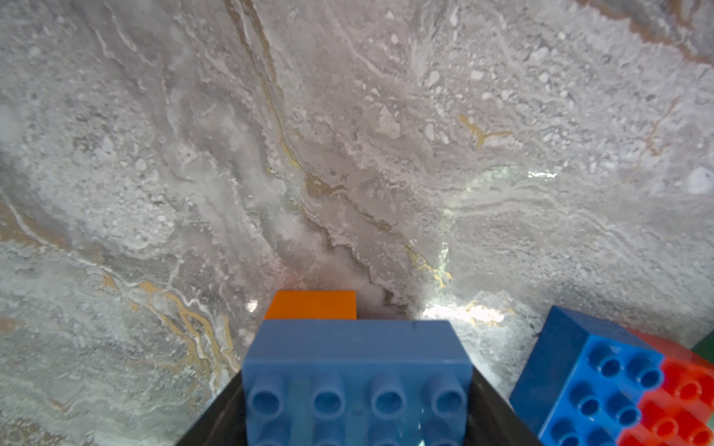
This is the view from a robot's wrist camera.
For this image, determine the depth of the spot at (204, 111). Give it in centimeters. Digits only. 9.5
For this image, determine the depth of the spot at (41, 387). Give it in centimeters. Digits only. 11.9
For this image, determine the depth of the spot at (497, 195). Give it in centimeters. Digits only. 10.5
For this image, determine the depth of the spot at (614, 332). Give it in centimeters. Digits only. 10.9
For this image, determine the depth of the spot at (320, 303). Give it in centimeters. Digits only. 10.5
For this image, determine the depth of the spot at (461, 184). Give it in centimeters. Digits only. 10.4
